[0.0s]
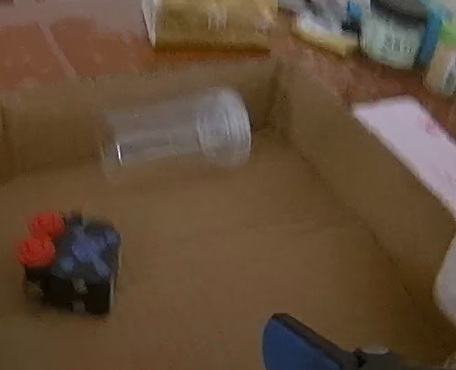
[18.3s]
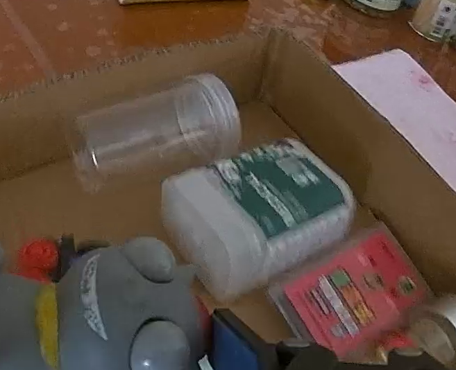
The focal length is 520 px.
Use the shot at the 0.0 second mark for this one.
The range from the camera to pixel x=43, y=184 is 31.6 centimeters.
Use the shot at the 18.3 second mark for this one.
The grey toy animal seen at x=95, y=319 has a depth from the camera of 11.9 centimeters.
